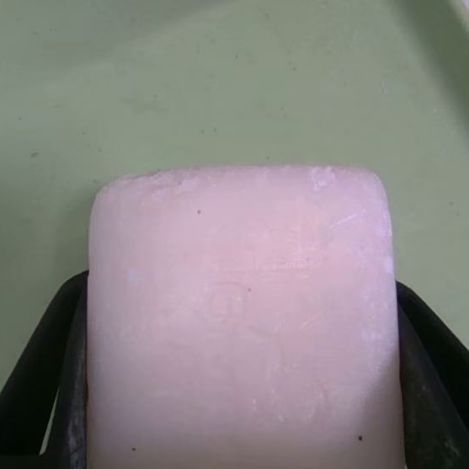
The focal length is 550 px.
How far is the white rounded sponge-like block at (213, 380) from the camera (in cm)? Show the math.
Actual span ≈ 6.0 cm
Edge pixels: (87, 380), (398, 380)
Apparent span = 398 - 87 = 311 px
Distance from the camera = focal length * actual span / apparent span = 550 * 6.0 / 311 = 10.6 cm
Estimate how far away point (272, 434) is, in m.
0.100
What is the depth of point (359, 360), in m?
0.102
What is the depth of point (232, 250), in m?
0.105
